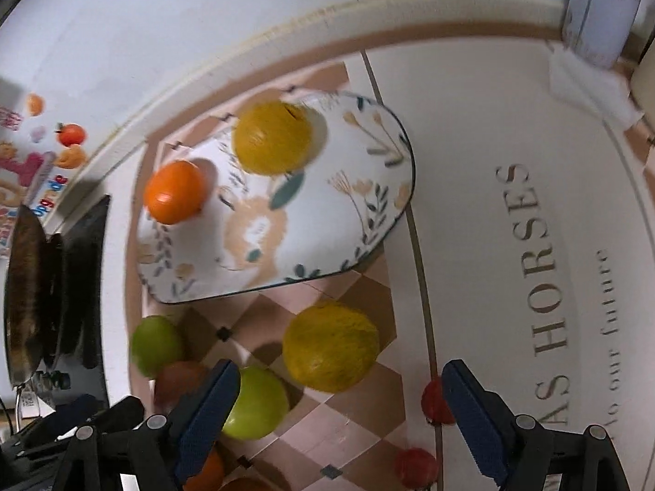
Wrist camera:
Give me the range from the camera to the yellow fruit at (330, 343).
approx. 15.0 cm
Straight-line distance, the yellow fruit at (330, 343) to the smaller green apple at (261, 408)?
approx. 6.7 cm
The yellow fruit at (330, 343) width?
approx. 5.4 cm
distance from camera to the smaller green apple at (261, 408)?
approx. 16.5 cm
